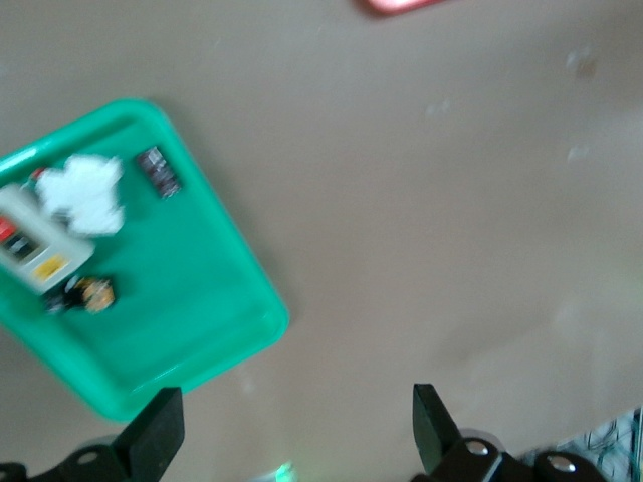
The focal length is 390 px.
(1) Roughly how far is the point at (187,300) from the point at (368,36) in the actual scene? Measure in inches. Digits only.
Solution: 15.0
(2) Kindly provide the distance between the point at (195,154) and the point at (248,382). Measure in inches. Digits only.
Solution: 12.8
(3) whats closer to the camera the point at (368,36) or the point at (565,54)
Solution: point at (368,36)
(4) Check whether the distance from the camera to the point at (195,154) is below 40 in. Answer yes or no.
Solution: Yes.
(5) What's the distance to the point at (187,300) from the camera position? Measure in inches. Digits only.
Solution: 19.3
(6) Does the point at (382,430) or the point at (450,98) sit farther from the camera?
Solution: point at (382,430)
(7) depth from camera for the point at (248,382)
Measure in inches. Digits only.
Solution: 22.0
